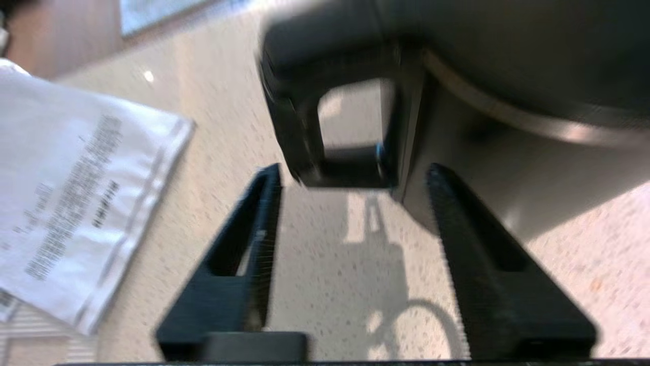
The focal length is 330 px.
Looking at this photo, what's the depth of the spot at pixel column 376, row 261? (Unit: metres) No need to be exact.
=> Roughly 0.25 metres
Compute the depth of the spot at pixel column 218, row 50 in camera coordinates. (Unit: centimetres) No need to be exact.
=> Roughly 34 centimetres
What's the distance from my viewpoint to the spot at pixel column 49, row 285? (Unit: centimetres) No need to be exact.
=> Roughly 30 centimetres
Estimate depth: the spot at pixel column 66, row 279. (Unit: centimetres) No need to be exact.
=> Roughly 30 centimetres
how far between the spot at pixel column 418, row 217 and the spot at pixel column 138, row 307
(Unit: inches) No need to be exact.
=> Roughly 10 inches
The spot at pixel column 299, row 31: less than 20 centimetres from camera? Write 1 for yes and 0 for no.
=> 1
